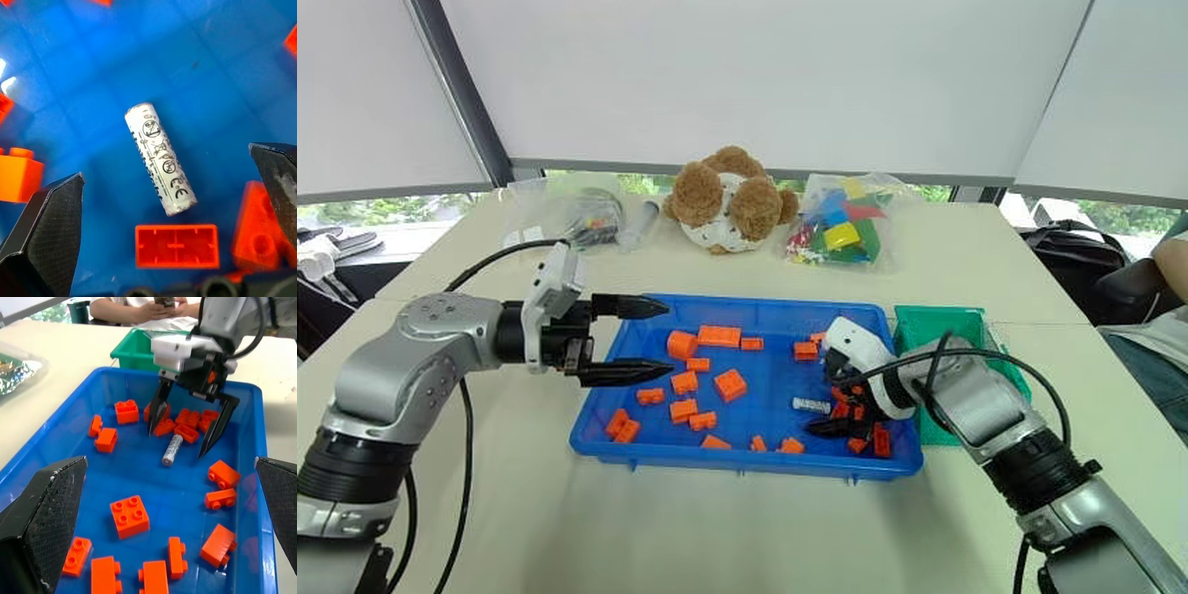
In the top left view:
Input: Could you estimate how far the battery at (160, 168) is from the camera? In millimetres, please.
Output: 114
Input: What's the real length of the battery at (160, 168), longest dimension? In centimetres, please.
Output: 5.3
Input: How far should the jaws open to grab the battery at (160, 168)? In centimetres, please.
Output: 1.4
